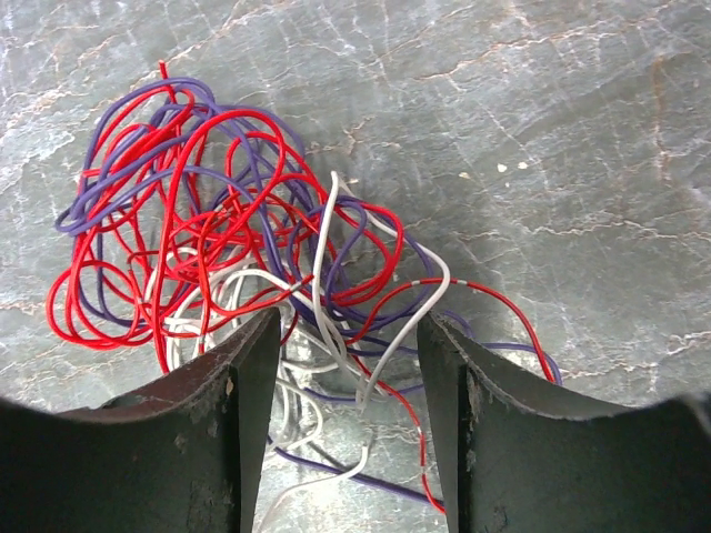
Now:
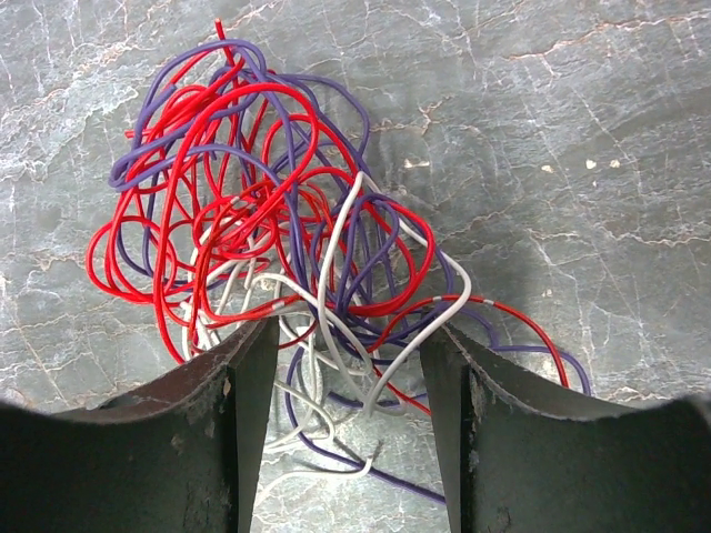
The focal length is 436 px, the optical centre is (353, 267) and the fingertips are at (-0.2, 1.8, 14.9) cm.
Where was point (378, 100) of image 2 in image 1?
[305, 126]
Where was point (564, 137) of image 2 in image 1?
[476, 145]
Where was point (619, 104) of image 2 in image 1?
[519, 113]
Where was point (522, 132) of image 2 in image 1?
[439, 144]
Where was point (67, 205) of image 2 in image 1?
[8, 253]
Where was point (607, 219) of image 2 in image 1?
[522, 216]
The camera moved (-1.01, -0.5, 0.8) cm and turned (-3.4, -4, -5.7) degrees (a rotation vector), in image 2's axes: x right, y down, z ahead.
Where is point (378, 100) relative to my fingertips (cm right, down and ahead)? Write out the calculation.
In image 1: (305, 126)
Lens distortion: small
Without the rotation = (305, 126) rotated by (3.4, 4, 5.7) degrees = (351, 95)
Parallax in x = 351 - 378 = -27 px
Pixels from centre = 351 - 353 = -2 px
Depth = (focal length · move right - pixels from centre · move ahead) / parallax = (436 · (-1.01) - (-2) · 0.8) / (-27) = (-440.36 - (-1.6)) / (-27) = -438.76 / (-27) = 16.3 cm
Right of the camera = (x - centre x) · depth / focal length = (378 - 353) · 16.3 / 436 = 0.9 cm
Down from the camera = (y - centre y) · depth / focal length = (100 - 267) · 16.3 / 436 = -6.2 cm
Offset = (right, down, depth) - fingertips = (0.9, -6.2, 16.3) - (-0.2, 1.8, 14.9) = (1.1, -8.0, 1.4) cm
Between the fingers? no
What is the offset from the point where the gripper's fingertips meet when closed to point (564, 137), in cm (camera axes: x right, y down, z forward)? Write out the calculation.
In image 1: (476, 145)
Lens distortion: small
Without the rotation = (476, 145) rotated by (3.4, 4, 5.7) degrees = (526, 128)
Parallax in x = 526 - 564 = -38 px
Pixels from centre = 526 - 353 = 173 px
Depth = (focal length · move right - pixels from centre · move ahead) / parallax = (436 · (-1.01) - 173 · 0.8) / (-38) = (-440.36 - 138.4) / (-38) = -578.76 / (-38) = 15.2 cm
Right of the camera ≈ 7.5 cm
Down from the camera ≈ -4.6 cm
Offset = (right, down, depth) - fingertips = (7.5, -4.6, 15.2) - (-0.2, 1.8, 14.9) = (7.7, -6.4, 0.3) cm
Between the fingers? no
